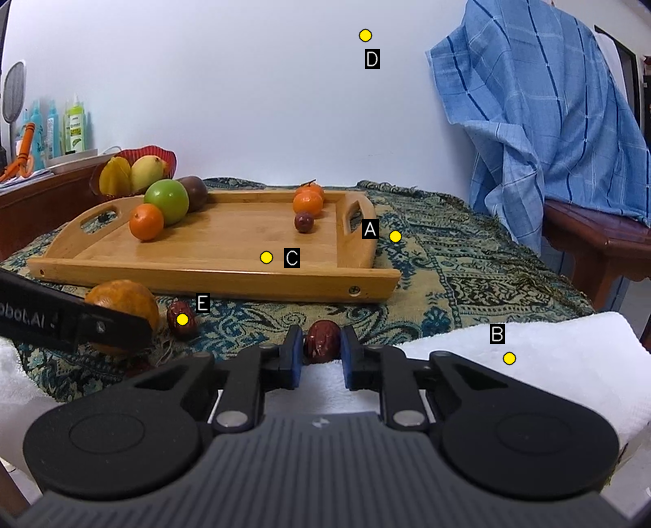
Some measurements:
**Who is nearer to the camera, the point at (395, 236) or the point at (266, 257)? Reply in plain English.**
When the point at (395, 236) and the point at (266, 257) are compared by distance to the camera, the closer is the point at (266, 257).

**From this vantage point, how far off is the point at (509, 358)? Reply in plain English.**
Seen from the camera, the point at (509, 358) lies at a depth of 14.8cm.

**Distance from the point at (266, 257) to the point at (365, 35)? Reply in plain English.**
A straight line from the point at (365, 35) to the point at (266, 257) would be 68.8cm long.

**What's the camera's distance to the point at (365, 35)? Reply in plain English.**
The distance from the camera to the point at (365, 35) is 61.7cm.

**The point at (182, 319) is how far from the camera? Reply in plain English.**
The range from the camera to the point at (182, 319) is 18.2cm.

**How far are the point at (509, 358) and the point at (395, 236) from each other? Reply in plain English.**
A string stretched from the point at (509, 358) to the point at (395, 236) would measure 20.9cm.

